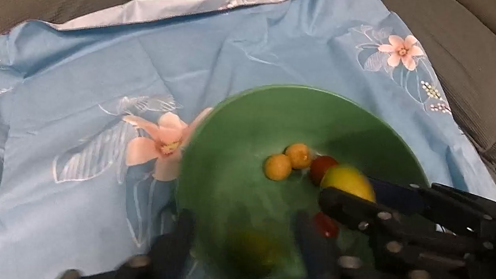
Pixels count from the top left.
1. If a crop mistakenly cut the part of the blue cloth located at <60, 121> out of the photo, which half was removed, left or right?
Left.
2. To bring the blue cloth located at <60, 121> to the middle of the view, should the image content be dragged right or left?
Right.
